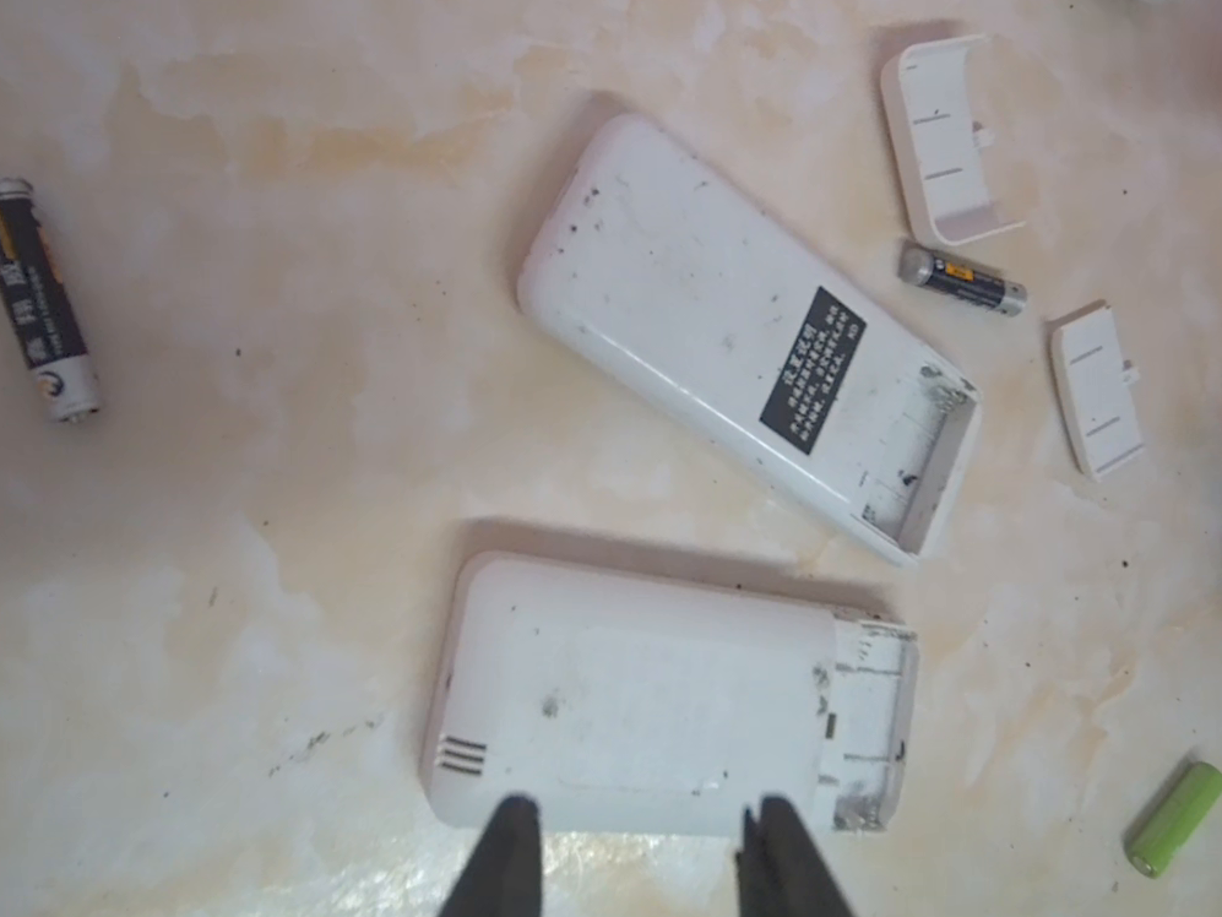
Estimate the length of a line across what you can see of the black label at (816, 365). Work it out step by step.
Physical size ≈ 3.5 cm
Edge pixels: (784, 437), (843, 306)
Apparent size = √((843 - 784)² + (437 - 306)²) = 144 px
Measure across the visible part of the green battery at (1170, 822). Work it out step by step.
Physical size ≈ 4.4 cm
Edge pixels: (1136, 867), (1214, 766)
Apparent size = √((1214 - 1136)² + (867 - 766)²) = 128 px
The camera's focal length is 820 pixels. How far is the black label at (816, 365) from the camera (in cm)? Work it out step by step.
Depth = focal length · physical size / apparent size = 820 · 3.5 / 144 = 19.9 cm
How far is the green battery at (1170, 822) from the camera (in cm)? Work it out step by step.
Depth = focal length · physical size / apparent size = 820 · 4.4 / 128 = 28.2 cm
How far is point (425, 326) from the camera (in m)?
0.187
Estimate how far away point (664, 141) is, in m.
0.194
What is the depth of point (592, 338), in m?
0.187
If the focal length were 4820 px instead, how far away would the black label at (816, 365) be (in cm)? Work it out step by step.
Depth = focal length · physical size / apparent size = 4820 · 3.5 / 144 = 117.2 cm
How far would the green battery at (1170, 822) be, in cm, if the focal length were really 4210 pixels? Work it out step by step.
Depth = focal length · physical size / apparent size = 4210 · 4.4 / 128 = 144.7 cm
